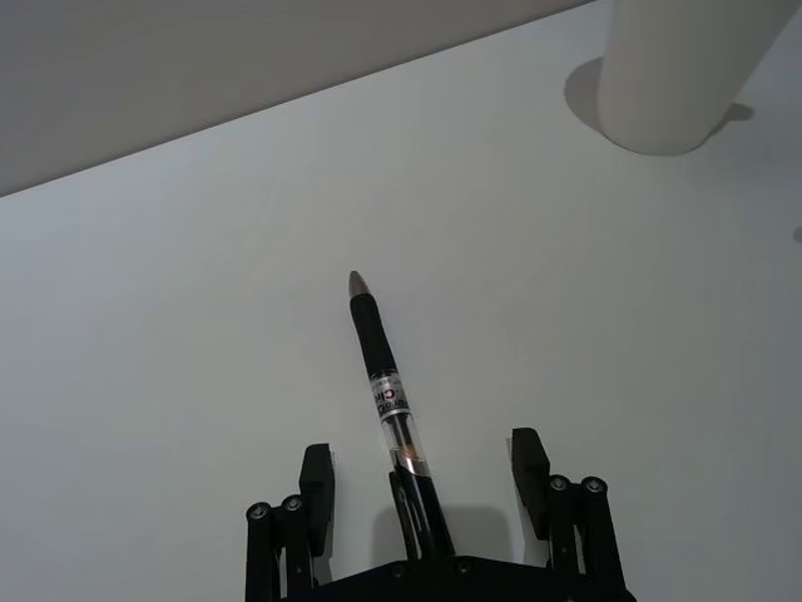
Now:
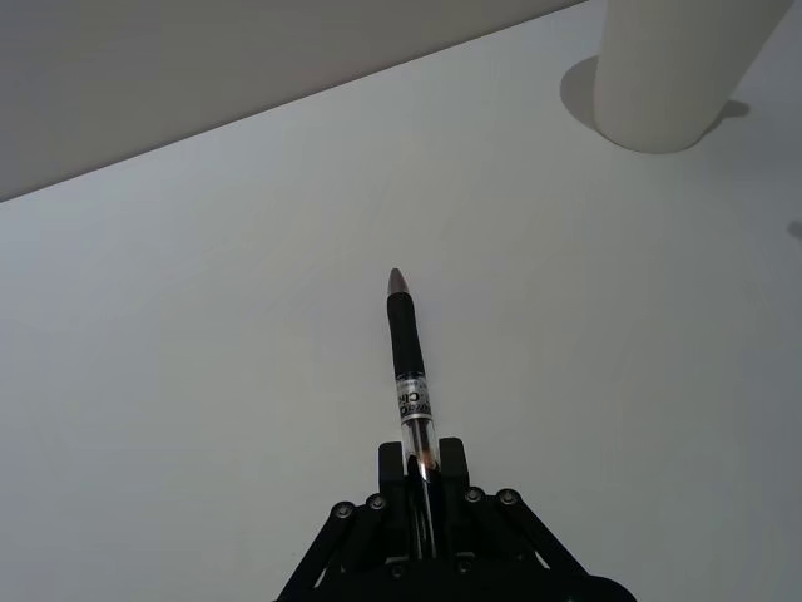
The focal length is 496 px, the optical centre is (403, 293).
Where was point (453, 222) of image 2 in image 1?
[451, 224]
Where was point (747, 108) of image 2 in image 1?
[752, 111]
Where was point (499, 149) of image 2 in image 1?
[499, 151]
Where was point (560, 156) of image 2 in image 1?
[562, 158]
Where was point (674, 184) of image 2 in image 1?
[678, 188]
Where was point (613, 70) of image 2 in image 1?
[616, 71]
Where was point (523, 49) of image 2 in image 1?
[525, 50]
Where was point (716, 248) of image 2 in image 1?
[720, 254]
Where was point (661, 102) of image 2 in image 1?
[665, 103]
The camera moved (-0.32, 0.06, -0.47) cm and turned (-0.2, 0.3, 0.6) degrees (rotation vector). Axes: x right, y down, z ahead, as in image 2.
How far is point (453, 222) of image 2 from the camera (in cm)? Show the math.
Same point in image 1: (451, 224)
Lens distortion: small
With the camera's turn undone = (451, 224) rotated by (0.2, -0.3, -0.6) degrees = (448, 222)
Shift in x = 448 - 453 = -5 px, too small to triangulate
Estimated depth ≈ 24.4 cm
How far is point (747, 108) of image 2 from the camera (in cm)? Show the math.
Same point in image 1: (752, 111)
Lens distortion: small
With the camera's turn undone = (752, 111) rotated by (0.2, -0.3, -0.6) degrees = (747, 106)
Shift in y = 106 - 108 = -2 px, too small to triangulate
Estimated depth ≈ 28.6 cm
